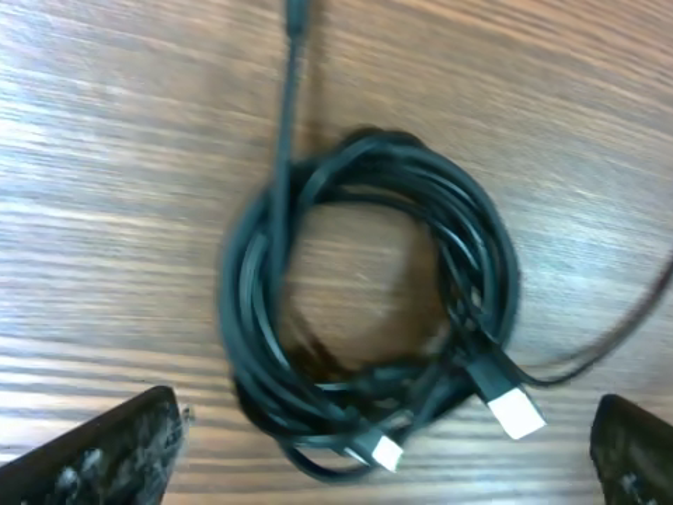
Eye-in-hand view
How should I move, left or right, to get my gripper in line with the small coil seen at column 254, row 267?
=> left
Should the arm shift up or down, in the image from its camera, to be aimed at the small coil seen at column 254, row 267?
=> up
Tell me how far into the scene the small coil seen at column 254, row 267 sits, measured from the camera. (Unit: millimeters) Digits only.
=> 132
